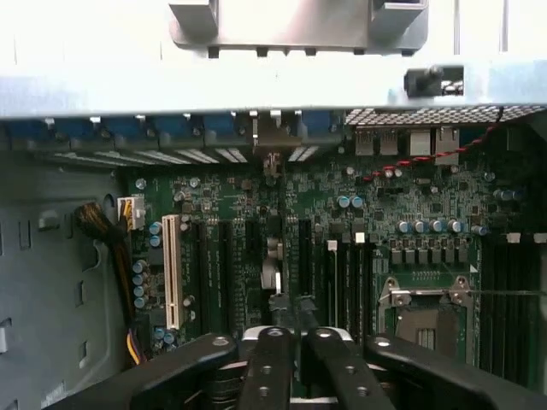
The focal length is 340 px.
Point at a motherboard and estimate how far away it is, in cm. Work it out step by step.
Position in the image: (380, 238)
Edge pixels: (133, 261), (539, 256)
Span in pixels = sqrt((539 - 133)**2 + (261 - 256)**2) = 406 px
Real span ~ 32.0 cm
Distance = focal length * real span / span in pixels = 340 * 32.0 / 406 = 26.8 cm
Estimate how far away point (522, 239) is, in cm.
24.6
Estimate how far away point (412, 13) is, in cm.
23.5
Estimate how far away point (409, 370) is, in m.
0.09
